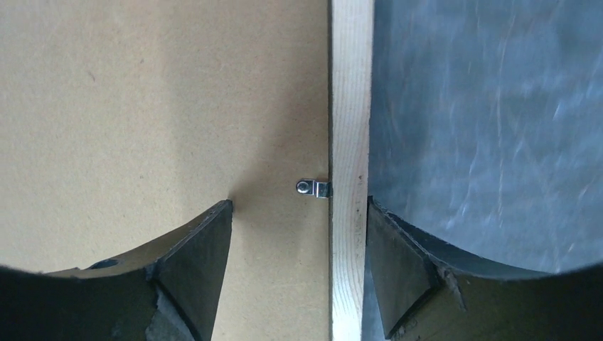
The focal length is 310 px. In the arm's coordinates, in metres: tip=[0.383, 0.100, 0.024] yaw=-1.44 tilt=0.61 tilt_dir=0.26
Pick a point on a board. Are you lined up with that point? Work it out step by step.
Board: at (156, 106)
Spot straight below the gripper: (297, 203)
Error right in the image ≈ -0.064 m
Error up in the image ≈ 0.047 m
Image right, in the arm's axes = (cos(yaw), sin(yaw)) = (cos(-1.44), sin(-1.44)) = (0.130, -0.991)
Image up, in the arm's axes = (-sin(yaw), cos(yaw)) = (0.991, 0.130)
Move = error right · image right + error up · image up = -0.064 · (0.130, -0.991) + 0.047 · (0.991, 0.130) = (0.038, 0.070) m
Goal = tip + move = (0.383, 0.100) + (0.038, 0.070) = (0.421, 0.170) m
Length of the move = √(0.038² + 0.070²) = 0.080 m
Lined up (within 0.02 m)? 0.080 ≥ 0.02, so no
